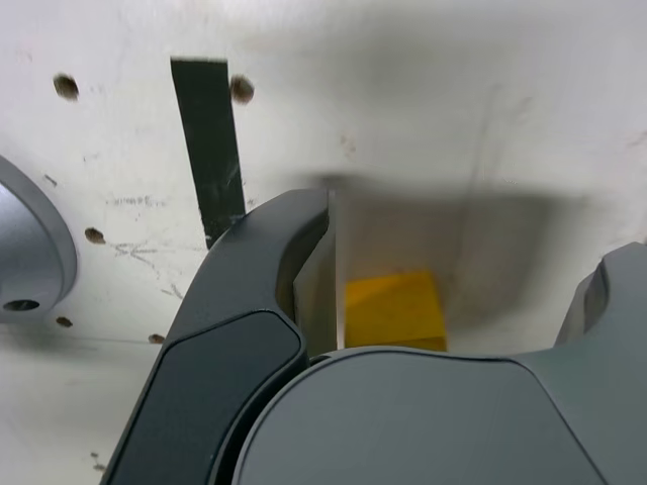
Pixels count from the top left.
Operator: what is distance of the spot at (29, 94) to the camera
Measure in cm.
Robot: 14.1
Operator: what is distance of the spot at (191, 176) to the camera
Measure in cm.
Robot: 15.6
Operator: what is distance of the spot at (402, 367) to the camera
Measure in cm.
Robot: 6.1
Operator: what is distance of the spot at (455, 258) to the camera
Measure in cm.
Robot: 17.2
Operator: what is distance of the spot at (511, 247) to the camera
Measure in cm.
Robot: 16.6
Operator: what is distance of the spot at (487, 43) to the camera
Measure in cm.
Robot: 12.3
